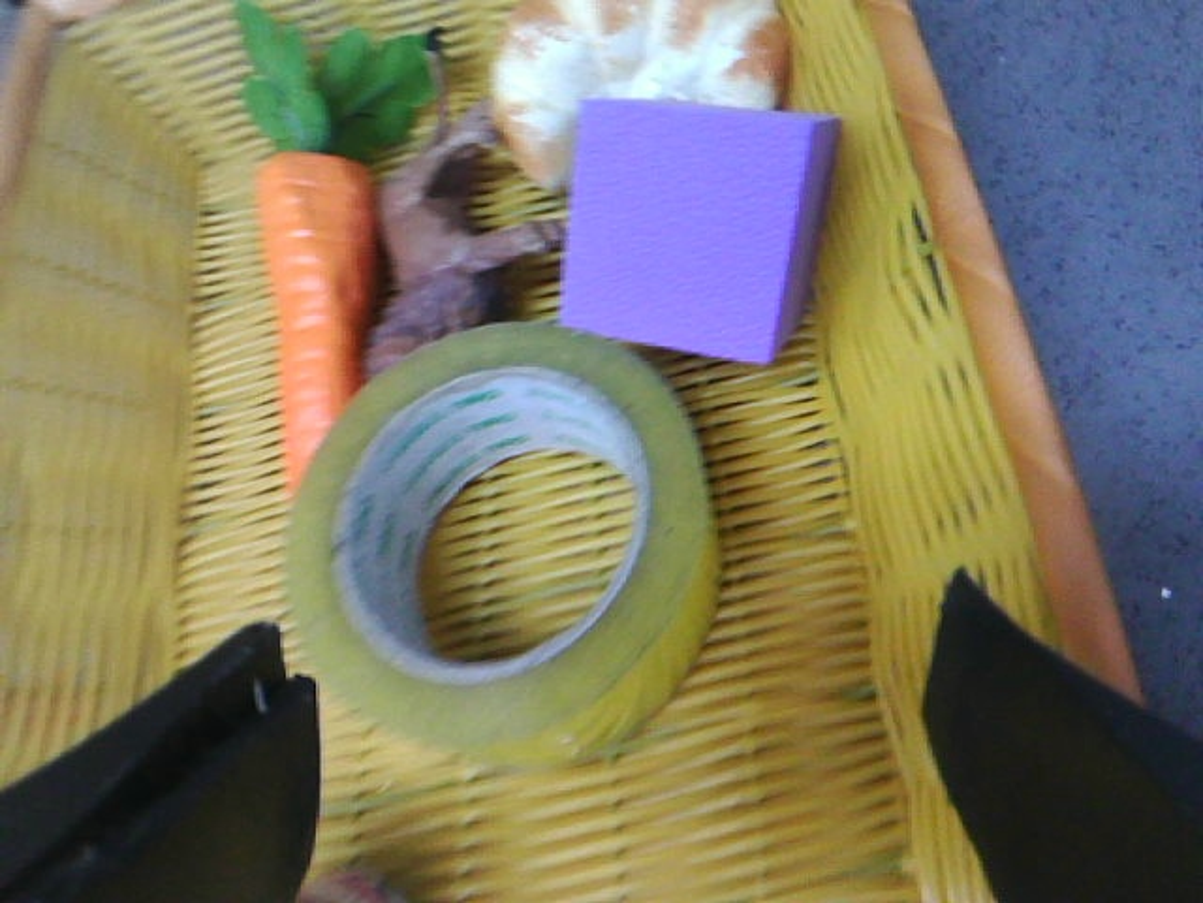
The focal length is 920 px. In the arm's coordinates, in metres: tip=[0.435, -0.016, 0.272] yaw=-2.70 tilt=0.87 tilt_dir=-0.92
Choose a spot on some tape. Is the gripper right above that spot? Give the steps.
Tape: at (504, 537)
Going straight down, the gripper lands at: (752, 805)
Offset right in the picture ~ -0.070 m
Offset up in the picture ~ 0.079 m
Picture right, in the arm's axes = (cos(yaw), sin(yaw)) = (cos(-2.70), sin(-2.70)) = (-0.904, -0.427)
Picture up, in the arm's axes = (-sin(yaw), cos(yaw)) = (0.427, -0.904)
Move = offset right * picture right + offset up * picture up = -0.070 * (-0.904, -0.427) + 0.079 * (0.427, -0.904) = (0.097, -0.042) m
Goal = tip + move = (0.435, -0.016) + (0.097, -0.042) = (0.532, -0.058) m
Length of the move = sqrt(0.097**2 + (-0.042)**2) = 0.106 m
Lined up (within 0.02 m)? 0.106 >= 0.02, so no
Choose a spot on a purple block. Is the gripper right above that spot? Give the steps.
Purple block: at (696, 226)
Going straight down, the gripper lands at: (752, 805)
Offset right in the picture ~ 0.006 m, ignoring height (the point only appears left of the landing spot because of the viewpoint)
Offset up in the picture ~ 0.131 m
Picture right, in the arm's axes = (cos(yaw), sin(yaw)) = (cos(-2.70), sin(-2.70)) = (-0.904, -0.427)
Picture up, in the arm's axes = (-sin(yaw), cos(yaw)) = (0.427, -0.904)
Move = offset right * picture right + offset up * picture up = 0.006 * (-0.904, -0.427) + 0.131 * (0.427, -0.904) = (0.051, -0.121) m
Goal = tip + move = (0.435, -0.016) + (0.051, -0.121) = (0.486, -0.137) m
Length of the move = sqrt(0.051**2 + (-0.121)**2) = 0.131 m
Lined up (within 0.02 m)? 0.131 >= 0.02, so no
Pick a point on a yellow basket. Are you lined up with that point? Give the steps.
Yellow basket: at (940, 320)
Going straight down, the gripper lands at: (752, 805)
Offset right in the picture ~ 0.060 m
Offset up in the picture ~ 0.100 m
Picture right, in the arm's axes = (cos(yaw), sin(yaw)) = (cos(-2.70), sin(-2.70)) = (-0.904, -0.427)
Picture up, in the arm's axes = (-sin(yaw), cos(yaw)) = (0.427, -0.904)
Move = offset right * picture right + offset up * picture up = 0.060 * (-0.904, -0.427) + 0.100 * (0.427, -0.904) = (-0.012, -0.116) m
Goal = tip + move = (0.435, -0.016) + (-0.012, -0.116) = (0.423, -0.132) m
Length of the move = sqrt((-0.012)**2 + (-0.116)**2) = 0.117 m
Lined up (within 0.02 m)? 0.117 >= 0.02, so no
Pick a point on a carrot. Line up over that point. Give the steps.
Carrot: at (316, 283)
Going straight down, the gripper lands at: (752, 805)
Offset right in the picture ~ -0.120 m
Offset up in the picture ~ 0.156 m
Picture right, in the arm's axes = (cos(yaw), sin(yaw)) = (cos(-2.70), sin(-2.70)) = (-0.904, -0.427)
Picture up, in the arm's axes = (-sin(yaw), cos(yaw)) = (0.427, -0.904)
Move = offset right * picture right + offset up * picture up = -0.120 * (-0.904, -0.427) + 0.156 * (0.427, -0.904) = (0.175, -0.090) m
Goal = tip + move = (0.435, -0.016) + (0.175, -0.090) = (0.610, -0.106) m
Length of the move = sqrt(0.175**2 + (-0.090)**2) = 0.197 m
Lined up before the move (within 0.02 m)? 0.197 >= 0.02, so no
